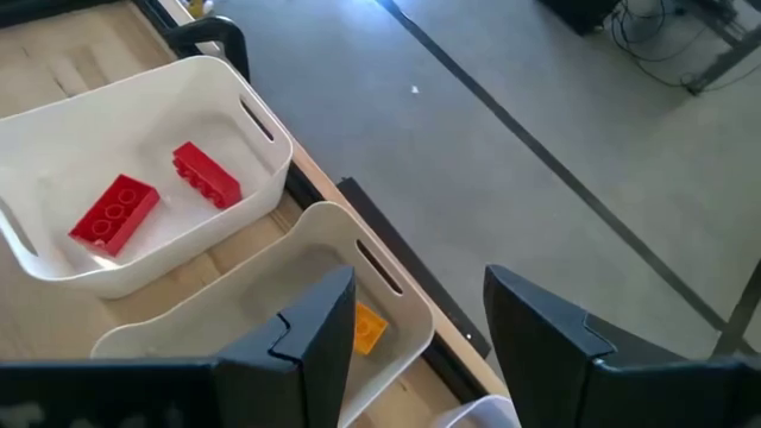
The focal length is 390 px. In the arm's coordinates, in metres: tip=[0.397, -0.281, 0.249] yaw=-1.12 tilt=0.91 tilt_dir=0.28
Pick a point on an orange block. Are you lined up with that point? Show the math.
Orange block: pixel (371, 325)
Spot straight below the gripper: (335, 385)
Offset right in the image ≈ 0.027 m
Offset up in the image ≈ 0.048 m
Image right, in the arm's axes = (cos(yaw), sin(yaw)) = (cos(-1.12), sin(-1.12)) = (0.436, -0.900)
Image up, in the arm's axes = (-sin(yaw), cos(yaw)) = (0.900, 0.436)
Move = offset right × image right + offset up × image up = 0.027 × (0.436, -0.900) + 0.048 × (0.900, 0.436) = (0.055, -0.003) m
New position = tip + move = (0.397, -0.281) + (0.055, -0.003) = (0.452, -0.284) m
Length of the move = √(0.055² + (-0.003)²) = 0.055 m
Lined up (within 0.02 m)? 0.055 ≥ 0.02, so no
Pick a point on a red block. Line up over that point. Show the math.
Red block: pixel (104, 230)
Spot straight below the gripper: (335, 385)
Offset right in the image ≈ -0.200 m
Offset up in the image ≈ 0.107 m
Image right, in the arm's axes = (cos(yaw), sin(yaw)) = (cos(-1.12), sin(-1.12)) = (0.436, -0.900)
Image up, in the arm's axes = (-sin(yaw), cos(yaw)) = (0.900, 0.436)
Move = offset right × image right + offset up × image up = -0.200 × (0.436, -0.900) + 0.107 × (0.900, 0.436) = (0.009, 0.227) m
New position = tip + move = (0.397, -0.281) + (0.009, 0.227) = (0.406, -0.054) m
Length of the move = √(0.009² + 0.227²) = 0.227 m
Lined up before moving (within 0.02 m)? 0.227 ≥ 0.02, so no
